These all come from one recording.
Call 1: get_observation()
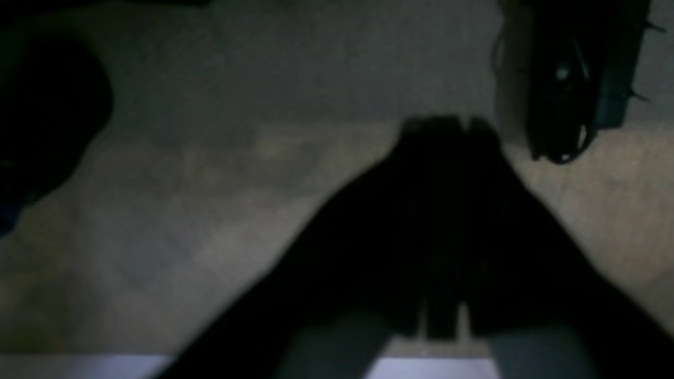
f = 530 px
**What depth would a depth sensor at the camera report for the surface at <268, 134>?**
797 mm

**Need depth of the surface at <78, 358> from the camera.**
1293 mm

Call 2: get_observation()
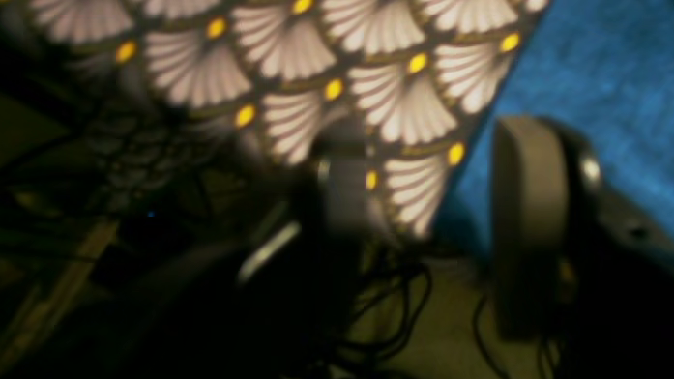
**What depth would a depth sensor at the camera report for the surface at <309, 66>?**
158 mm

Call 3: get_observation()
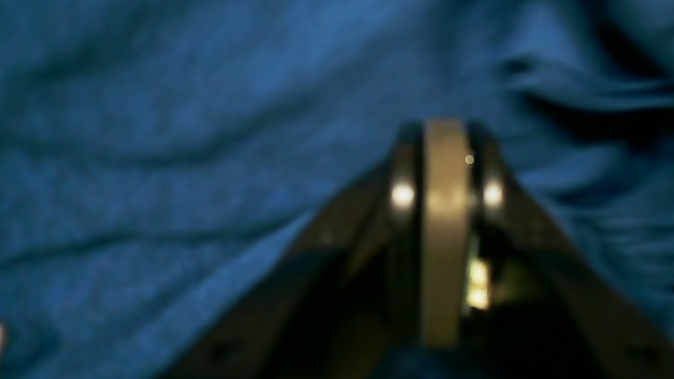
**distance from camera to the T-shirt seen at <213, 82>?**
132 mm

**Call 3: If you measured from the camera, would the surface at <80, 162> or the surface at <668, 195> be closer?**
the surface at <80, 162>

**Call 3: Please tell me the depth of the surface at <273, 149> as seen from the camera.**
139 mm

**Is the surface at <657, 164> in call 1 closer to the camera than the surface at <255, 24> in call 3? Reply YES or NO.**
NO

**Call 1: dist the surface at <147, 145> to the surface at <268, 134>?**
185 mm

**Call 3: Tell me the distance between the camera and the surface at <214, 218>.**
140 mm

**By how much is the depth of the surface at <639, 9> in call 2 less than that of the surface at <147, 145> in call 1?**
703 mm

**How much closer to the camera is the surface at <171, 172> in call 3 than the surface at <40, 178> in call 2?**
854 mm

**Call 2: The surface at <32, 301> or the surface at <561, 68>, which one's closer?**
the surface at <561, 68>

